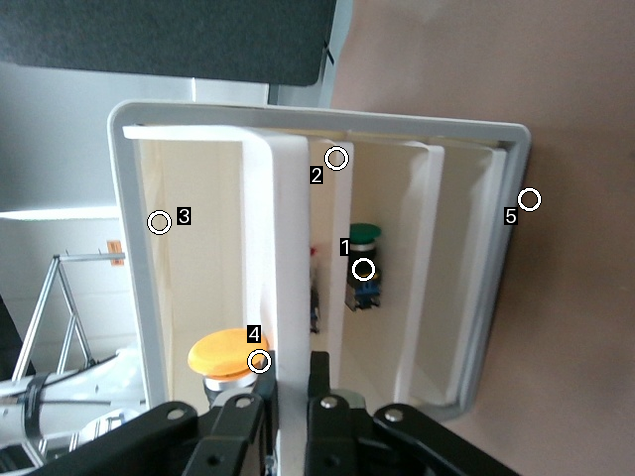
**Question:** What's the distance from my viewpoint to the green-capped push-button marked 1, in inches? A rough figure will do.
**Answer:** 14 inches

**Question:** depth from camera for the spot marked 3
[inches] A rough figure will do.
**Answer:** 10 inches

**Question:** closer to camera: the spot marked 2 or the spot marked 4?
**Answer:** the spot marked 4

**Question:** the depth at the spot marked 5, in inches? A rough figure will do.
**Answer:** 12 inches

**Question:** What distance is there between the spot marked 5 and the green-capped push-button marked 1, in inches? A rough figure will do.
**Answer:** 6 inches

